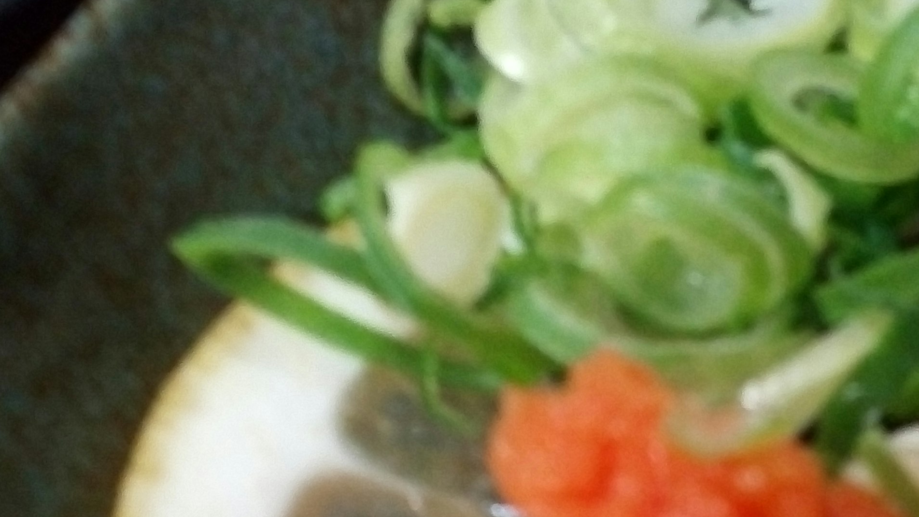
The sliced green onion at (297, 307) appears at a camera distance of 7.4 inches.
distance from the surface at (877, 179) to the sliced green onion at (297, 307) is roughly 1.6 inches
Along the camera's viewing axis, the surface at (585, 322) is 7.4 inches out.
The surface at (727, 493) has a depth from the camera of 6.5 inches.
